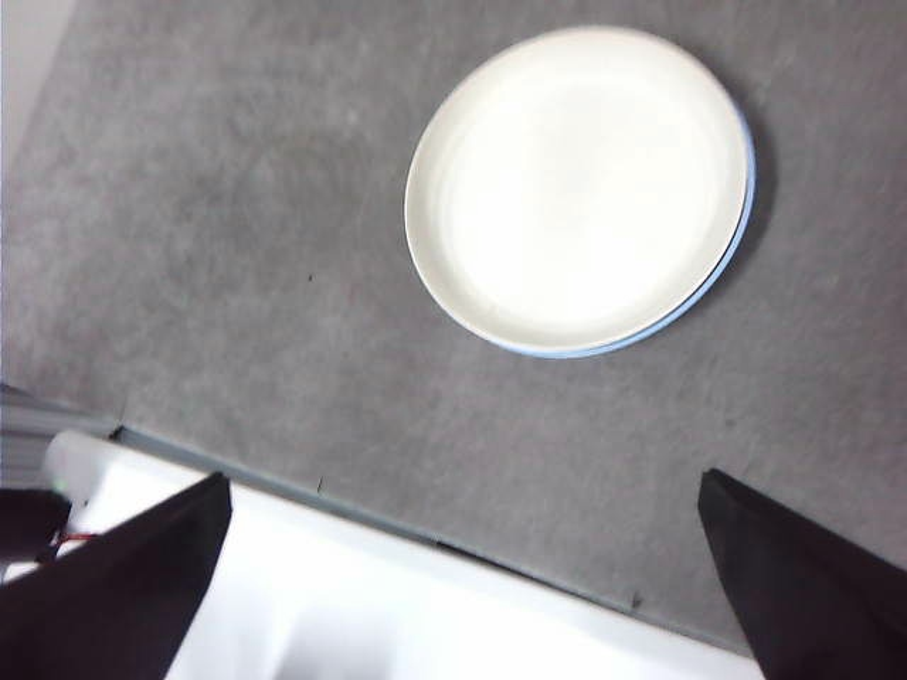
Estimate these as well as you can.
the white plate, width
(A) 0.427 m
(B) 0.204 m
=> (B)
Depth reading at the white plate?
(A) 0.405 m
(B) 0.862 m
=> (A)
